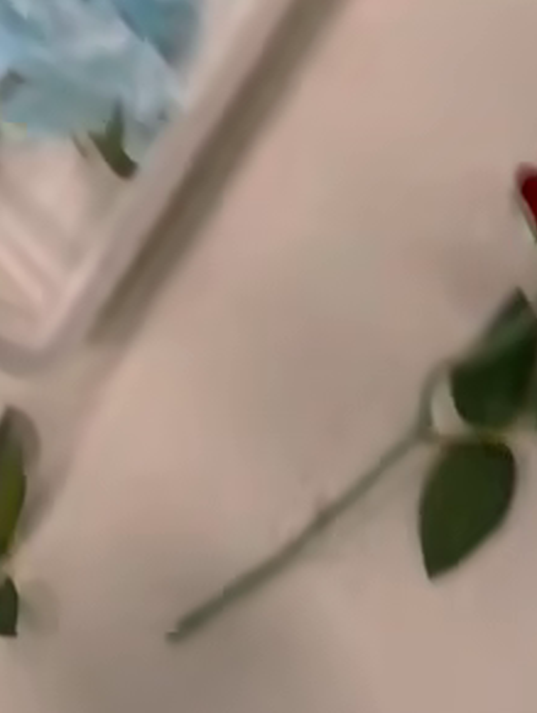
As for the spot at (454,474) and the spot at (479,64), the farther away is the spot at (479,64).
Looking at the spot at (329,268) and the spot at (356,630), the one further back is the spot at (329,268).
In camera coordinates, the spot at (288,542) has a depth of 43.4 centimeters.
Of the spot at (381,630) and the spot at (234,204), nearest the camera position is the spot at (381,630).
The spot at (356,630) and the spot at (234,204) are 24.8 centimeters apart.
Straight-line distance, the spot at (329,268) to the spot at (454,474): 13.0 centimeters.
